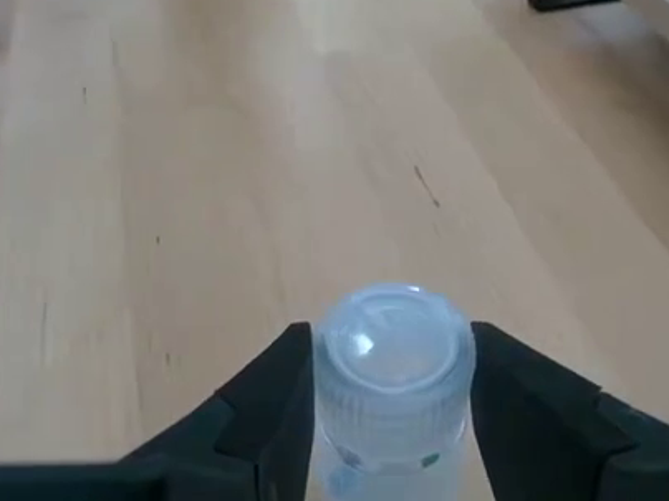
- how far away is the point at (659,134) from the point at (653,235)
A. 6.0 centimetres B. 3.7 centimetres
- A
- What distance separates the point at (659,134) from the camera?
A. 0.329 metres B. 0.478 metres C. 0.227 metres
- C
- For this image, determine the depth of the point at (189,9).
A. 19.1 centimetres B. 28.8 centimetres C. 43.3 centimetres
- B
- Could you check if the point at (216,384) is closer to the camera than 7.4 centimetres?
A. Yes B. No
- B
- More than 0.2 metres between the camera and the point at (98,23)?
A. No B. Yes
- B
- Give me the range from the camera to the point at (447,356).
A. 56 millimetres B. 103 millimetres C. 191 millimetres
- B
